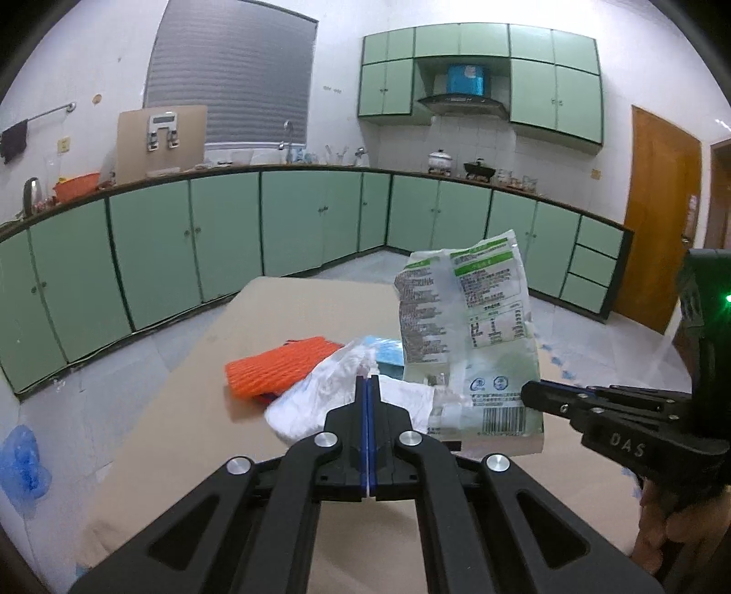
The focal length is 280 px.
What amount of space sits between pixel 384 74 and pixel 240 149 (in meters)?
1.601

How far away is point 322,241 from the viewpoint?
6.356ft

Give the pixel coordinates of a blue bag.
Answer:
[21, 462]

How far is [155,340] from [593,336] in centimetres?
260.0

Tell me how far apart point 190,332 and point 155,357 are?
24.1 centimetres

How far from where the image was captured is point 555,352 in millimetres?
1263

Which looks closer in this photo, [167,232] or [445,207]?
[167,232]

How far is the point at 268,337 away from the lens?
15.22 inches

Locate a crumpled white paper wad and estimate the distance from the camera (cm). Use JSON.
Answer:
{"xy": [320, 402], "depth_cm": 14.7}

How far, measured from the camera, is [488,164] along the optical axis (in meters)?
2.175

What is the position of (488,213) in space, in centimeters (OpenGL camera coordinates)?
(94.8, 75.4, -192.2)

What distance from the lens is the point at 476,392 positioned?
17.6 cm

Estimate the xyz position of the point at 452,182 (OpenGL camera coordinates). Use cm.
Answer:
(69.6, 103.4, -200.5)

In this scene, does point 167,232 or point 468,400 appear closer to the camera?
point 468,400

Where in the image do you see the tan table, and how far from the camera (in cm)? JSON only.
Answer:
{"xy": [192, 411], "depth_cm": 24.7}

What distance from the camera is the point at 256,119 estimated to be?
63.04 inches

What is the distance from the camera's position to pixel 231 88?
132.5cm

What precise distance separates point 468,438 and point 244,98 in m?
2.263

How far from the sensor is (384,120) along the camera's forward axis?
240.4cm

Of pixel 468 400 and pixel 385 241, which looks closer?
pixel 468 400
